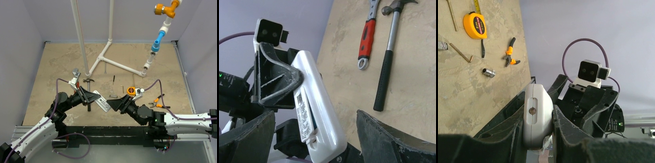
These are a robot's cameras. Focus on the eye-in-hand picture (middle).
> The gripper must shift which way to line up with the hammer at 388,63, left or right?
Right
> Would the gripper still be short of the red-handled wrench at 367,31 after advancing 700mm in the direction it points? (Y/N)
N
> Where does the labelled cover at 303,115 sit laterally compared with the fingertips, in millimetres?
Left 12mm
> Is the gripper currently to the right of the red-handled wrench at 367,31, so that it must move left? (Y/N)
N
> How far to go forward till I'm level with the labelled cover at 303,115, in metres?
About 0.02m
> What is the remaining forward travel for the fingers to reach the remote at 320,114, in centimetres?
About 1cm
